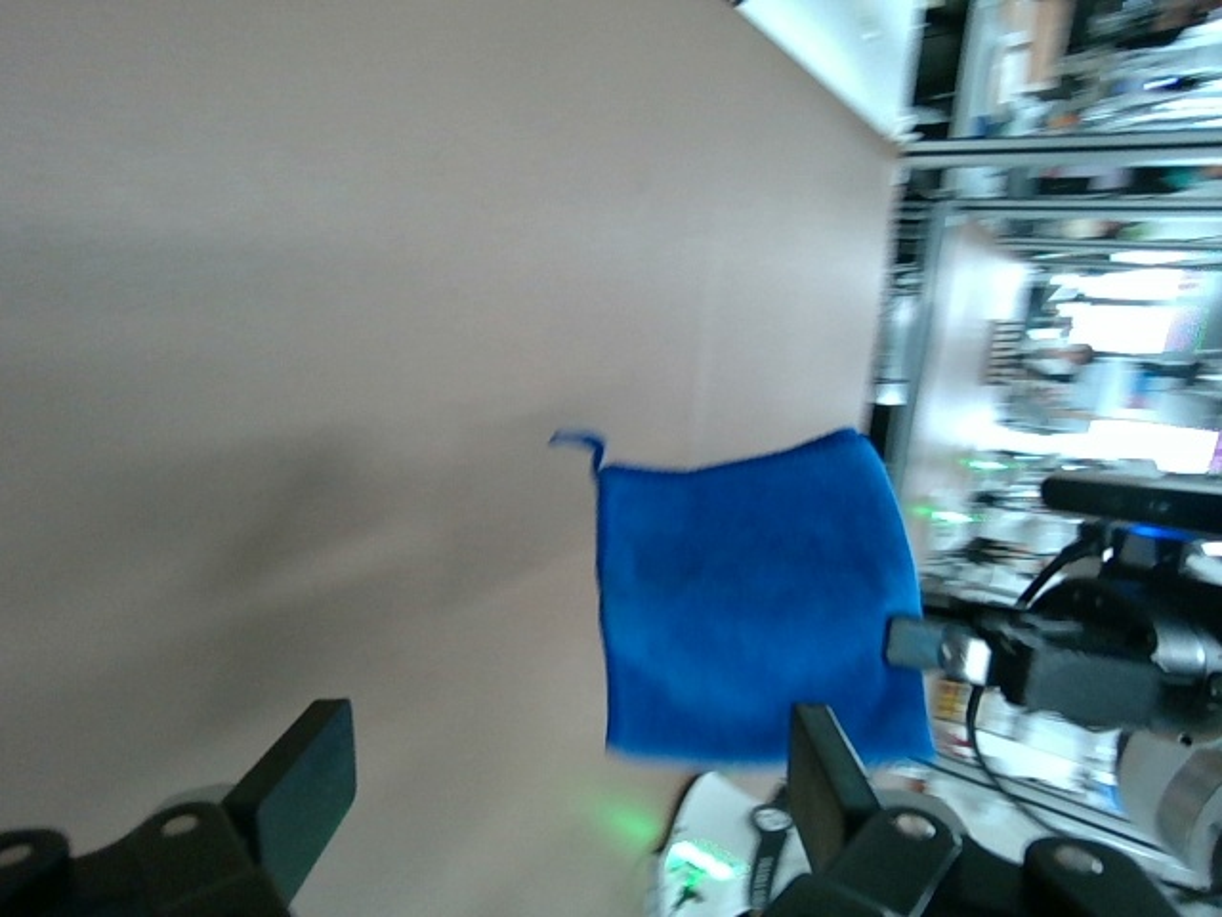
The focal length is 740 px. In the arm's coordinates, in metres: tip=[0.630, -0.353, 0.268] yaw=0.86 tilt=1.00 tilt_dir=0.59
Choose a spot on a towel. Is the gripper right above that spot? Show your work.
Towel: at (753, 602)
Where the gripper would land: (50, 516)
Offset right in the image ≈ 0.184 m
Offset up in the image ≈ -0.059 m
Image right, in the arm's axes = (cos(yaw), sin(yaw)) = (cos(0.86), sin(0.86)) = (0.652, 0.758)
Image up, in the arm's axes = (-sin(yaw), cos(yaw)) = (-0.758, 0.652)
Move = offset right × image right + offset up × image up = 0.184 × (0.652, 0.758) + (-0.059) × (-0.758, 0.652) = (0.165, 0.101) m
New position = tip + move = (0.630, -0.353) + (0.165, 0.101) = (0.795, -0.252) m
Distance to move = √(0.165² + 0.101²) = 0.193 m
Lined up (within 0.02 m)? 0.193 ≥ 0.02, so no
